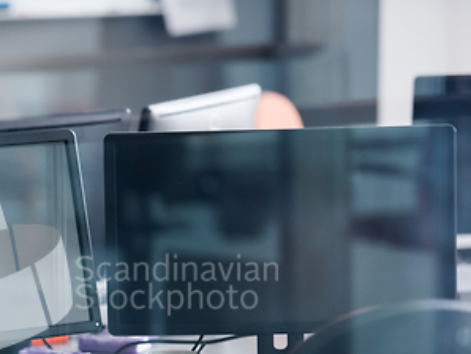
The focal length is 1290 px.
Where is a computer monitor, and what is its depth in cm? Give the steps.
Location: (275, 229)
Opposite edges: (98, 271), (452, 207)
Span in pixels = sqrt((452 - 98)^2 + (271 - 207)^2) = 360 px
Physical span ≈ 56.7 cm
Distance from the camera = focal length * physical span / span in pixels = 1290 * 56.7 / 360 = 203.2 cm
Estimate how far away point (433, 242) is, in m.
2.023
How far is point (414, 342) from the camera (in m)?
1.471
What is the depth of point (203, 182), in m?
2.047
